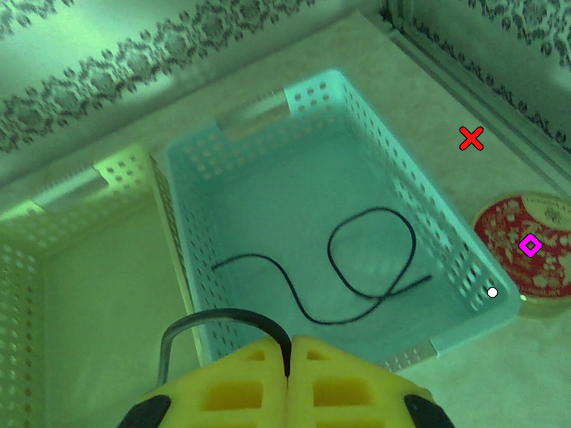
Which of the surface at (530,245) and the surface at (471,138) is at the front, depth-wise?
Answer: Closer: the surface at (530,245)
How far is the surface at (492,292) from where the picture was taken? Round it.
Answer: Maybe 25 cm.
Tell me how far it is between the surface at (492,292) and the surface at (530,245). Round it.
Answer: Just about 7 cm.
